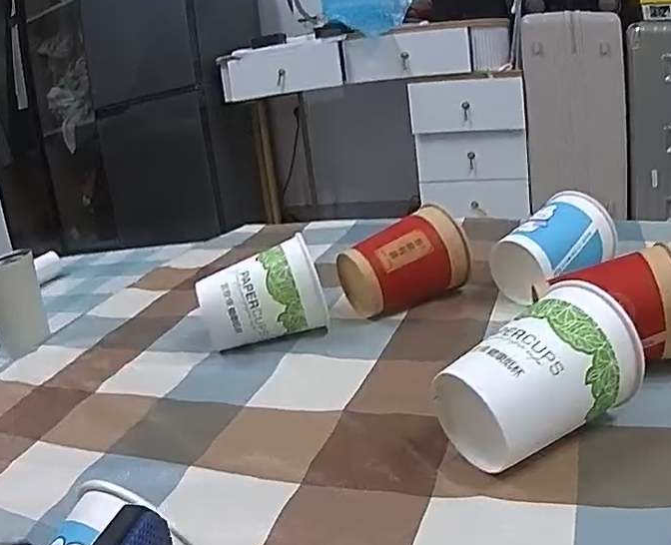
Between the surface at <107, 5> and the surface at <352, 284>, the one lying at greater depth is the surface at <107, 5>.
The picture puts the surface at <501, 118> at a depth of 1746 mm.
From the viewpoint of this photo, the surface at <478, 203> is 1872 mm away.
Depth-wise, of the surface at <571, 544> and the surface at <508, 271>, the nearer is the surface at <571, 544>.
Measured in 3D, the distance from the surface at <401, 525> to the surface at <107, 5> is 2295 mm.
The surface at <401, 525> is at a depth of 245 mm.
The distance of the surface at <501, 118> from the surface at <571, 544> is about 1683 mm.
